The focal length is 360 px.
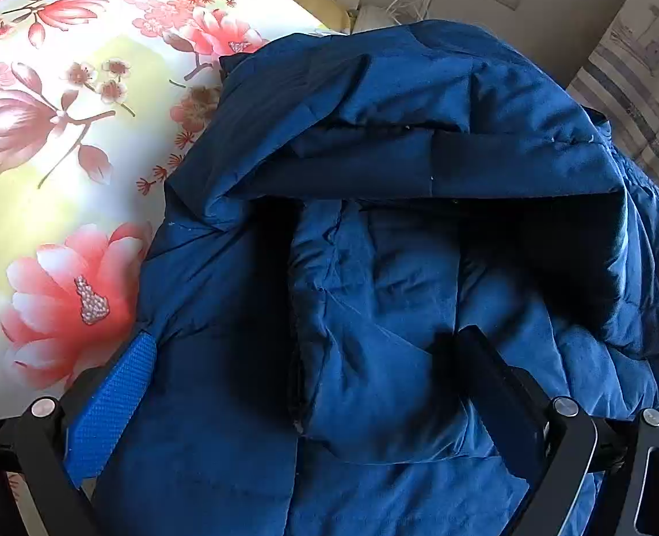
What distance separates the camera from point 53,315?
0.352ft

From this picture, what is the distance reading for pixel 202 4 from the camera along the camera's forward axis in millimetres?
210

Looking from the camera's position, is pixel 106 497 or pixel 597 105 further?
pixel 597 105

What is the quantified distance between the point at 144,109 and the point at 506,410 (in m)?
0.209

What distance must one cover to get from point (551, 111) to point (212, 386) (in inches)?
5.39

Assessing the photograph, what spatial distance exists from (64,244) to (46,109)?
74 mm

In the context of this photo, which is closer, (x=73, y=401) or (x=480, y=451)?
(x=73, y=401)

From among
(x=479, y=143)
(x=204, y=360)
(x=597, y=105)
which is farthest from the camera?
(x=597, y=105)

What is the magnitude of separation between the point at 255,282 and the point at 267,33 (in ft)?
0.786

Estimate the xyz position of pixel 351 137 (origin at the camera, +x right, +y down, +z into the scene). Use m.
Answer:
(0.007, -0.037, 0.098)

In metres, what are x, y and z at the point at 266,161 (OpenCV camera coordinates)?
(-0.019, -0.033, 0.106)

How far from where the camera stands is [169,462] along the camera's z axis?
0.308 feet

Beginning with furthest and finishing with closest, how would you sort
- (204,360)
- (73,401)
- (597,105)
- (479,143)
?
(597,105) > (204,360) > (479,143) > (73,401)

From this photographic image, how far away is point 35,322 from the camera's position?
10.2 centimetres

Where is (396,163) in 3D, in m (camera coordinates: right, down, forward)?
(0.019, -0.028, 0.094)

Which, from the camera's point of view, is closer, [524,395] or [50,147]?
[524,395]

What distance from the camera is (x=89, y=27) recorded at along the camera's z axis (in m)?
0.144

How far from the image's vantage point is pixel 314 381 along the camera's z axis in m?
0.093

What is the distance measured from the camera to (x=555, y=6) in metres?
0.658

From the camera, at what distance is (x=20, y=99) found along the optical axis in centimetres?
11.1

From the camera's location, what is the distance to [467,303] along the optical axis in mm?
119

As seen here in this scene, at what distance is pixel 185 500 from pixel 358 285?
3.55 inches

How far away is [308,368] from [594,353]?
11.9cm
